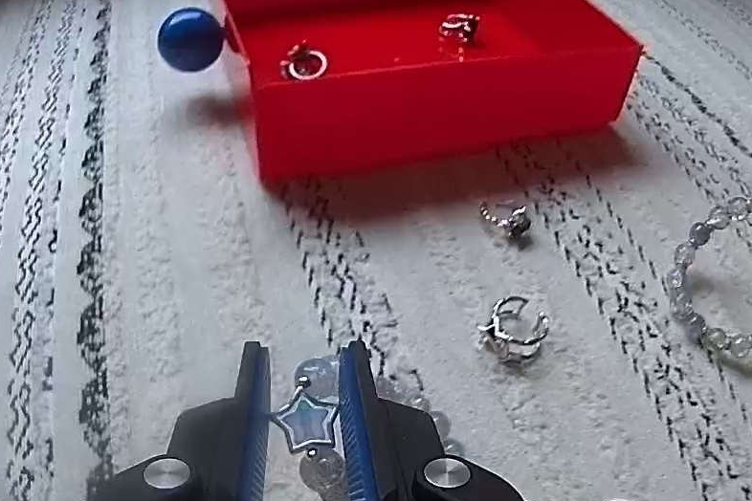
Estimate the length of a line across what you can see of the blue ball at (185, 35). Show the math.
Actual size ≈ 3.4 cm
Edges: (166, 16), (214, 64)
Apparent size = √((214 − 166)² + (64 − 16)²) = 68 px
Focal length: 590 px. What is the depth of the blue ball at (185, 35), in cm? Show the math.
Distance from the camera = focal length × actual size ÷ apparent size = 590 × 3.4 ÷ 68 = 29.5 cm
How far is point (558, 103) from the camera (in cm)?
26.0
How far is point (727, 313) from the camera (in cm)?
19.8
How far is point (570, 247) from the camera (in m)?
0.229
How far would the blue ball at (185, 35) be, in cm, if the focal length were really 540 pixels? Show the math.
Distance from the camera = focal length × actual size ÷ apparent size = 540 × 3.4 ÷ 68 = 27.0 cm
